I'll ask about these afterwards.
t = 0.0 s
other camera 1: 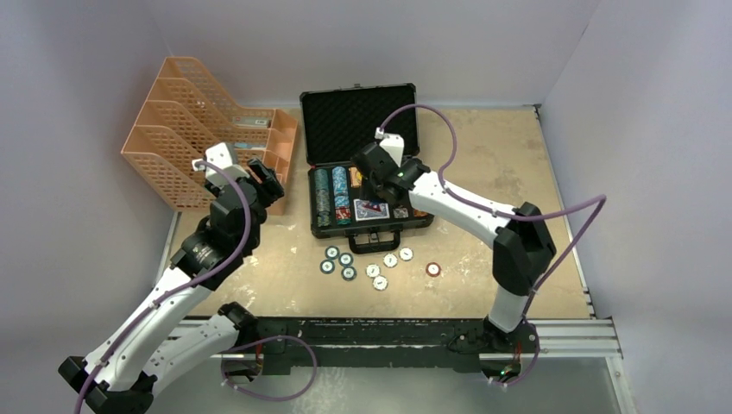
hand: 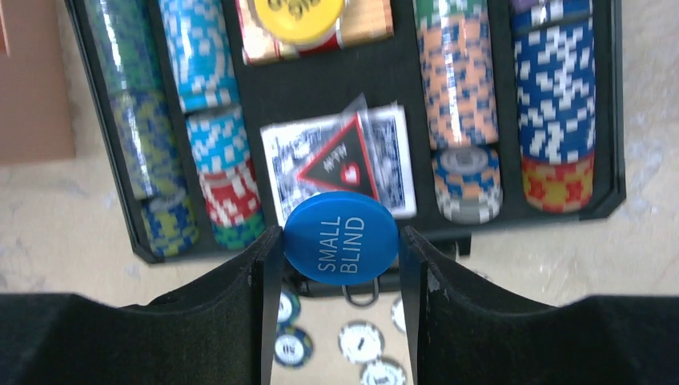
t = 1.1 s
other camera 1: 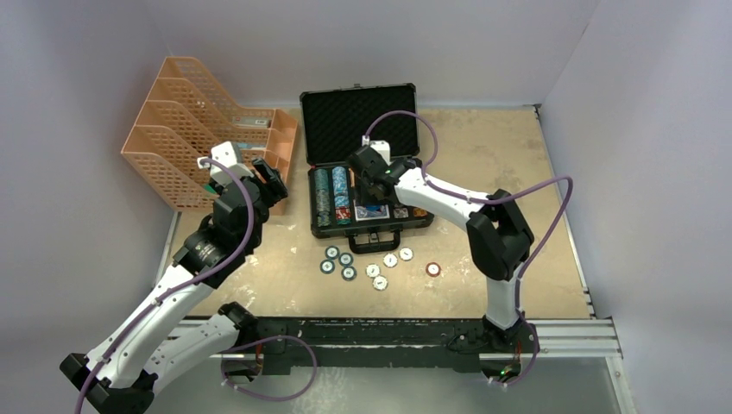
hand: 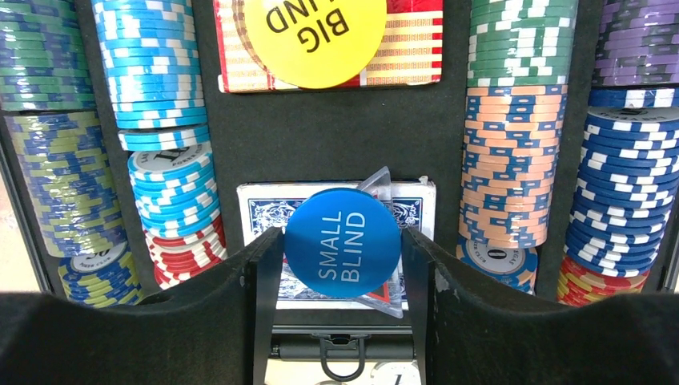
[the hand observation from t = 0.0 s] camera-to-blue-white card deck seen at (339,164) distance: 20.7 cm
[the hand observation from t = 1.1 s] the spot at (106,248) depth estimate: 16.9 cm
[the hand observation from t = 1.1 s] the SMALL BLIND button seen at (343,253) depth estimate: 14.7 cm
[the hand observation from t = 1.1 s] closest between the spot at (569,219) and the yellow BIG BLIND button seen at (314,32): the yellow BIG BLIND button seen at (314,32)
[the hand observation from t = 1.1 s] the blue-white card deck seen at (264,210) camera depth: 16.0 cm
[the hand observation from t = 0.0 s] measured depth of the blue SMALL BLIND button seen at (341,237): 14.5 cm
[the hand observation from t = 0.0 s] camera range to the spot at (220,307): 6.8 cm
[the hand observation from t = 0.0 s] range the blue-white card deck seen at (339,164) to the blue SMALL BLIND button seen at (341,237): 7.1 cm
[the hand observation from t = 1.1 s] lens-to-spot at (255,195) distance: 15.9 cm
